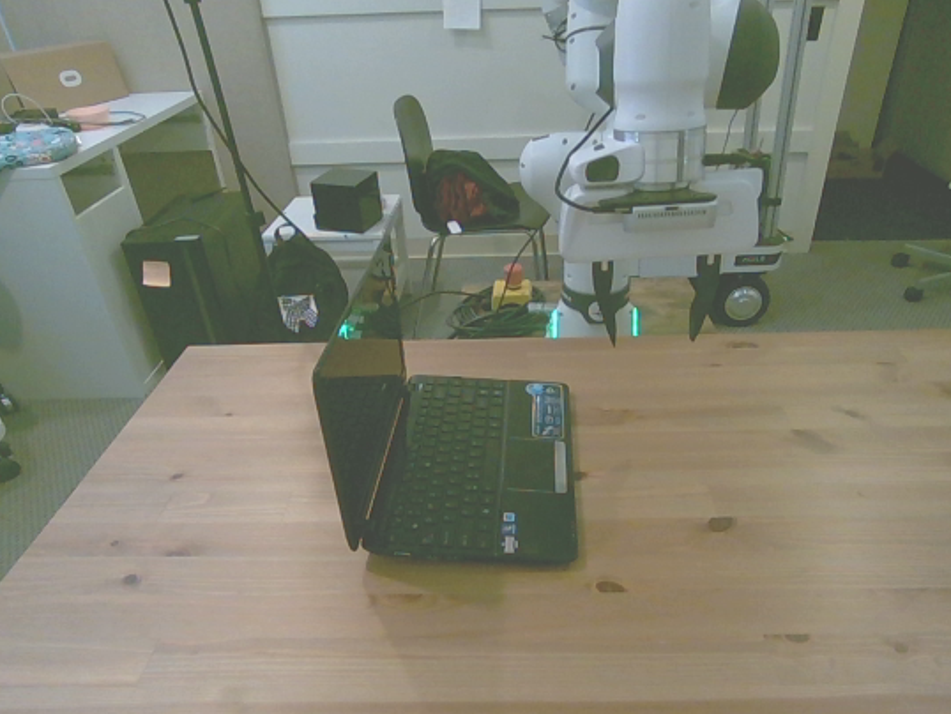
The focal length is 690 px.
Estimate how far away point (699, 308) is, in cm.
73.7
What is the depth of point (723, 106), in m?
0.718
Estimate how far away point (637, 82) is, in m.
0.621
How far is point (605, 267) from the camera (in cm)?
71.9
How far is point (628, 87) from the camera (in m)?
0.632
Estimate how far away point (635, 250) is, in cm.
70.3
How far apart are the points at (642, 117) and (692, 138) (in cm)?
4.9
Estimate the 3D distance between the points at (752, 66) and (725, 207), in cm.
13.7
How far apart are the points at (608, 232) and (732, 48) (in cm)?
20.9
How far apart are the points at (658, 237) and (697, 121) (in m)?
0.115
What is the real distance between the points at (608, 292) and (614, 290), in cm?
0.6
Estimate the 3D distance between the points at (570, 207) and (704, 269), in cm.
15.8
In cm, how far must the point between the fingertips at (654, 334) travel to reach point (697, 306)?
5.5
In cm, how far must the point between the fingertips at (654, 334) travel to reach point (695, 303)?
5.6
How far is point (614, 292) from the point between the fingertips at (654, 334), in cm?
7.3
